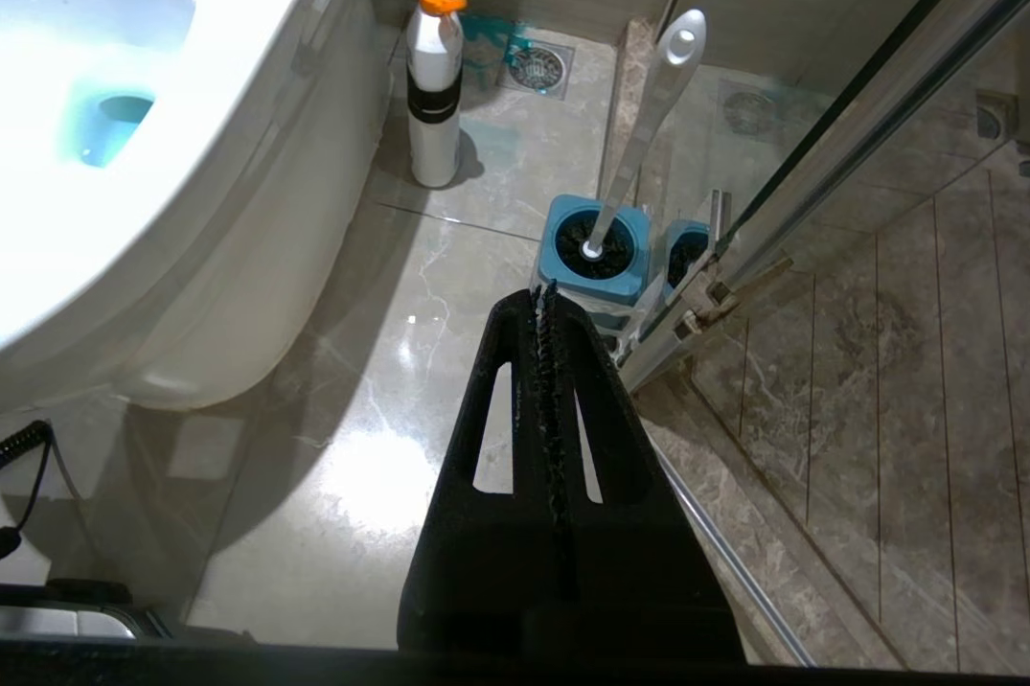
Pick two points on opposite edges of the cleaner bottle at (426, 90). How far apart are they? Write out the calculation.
Physical span: about 5.7 cm
Edge pixels: (407, 90), (460, 92)
Span in pixels = sqrt((460 - 407)^2 + (92 - 90)^2) = 53 px
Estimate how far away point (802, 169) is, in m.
0.32
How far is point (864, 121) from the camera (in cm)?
27.2
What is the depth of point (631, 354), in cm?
60.1
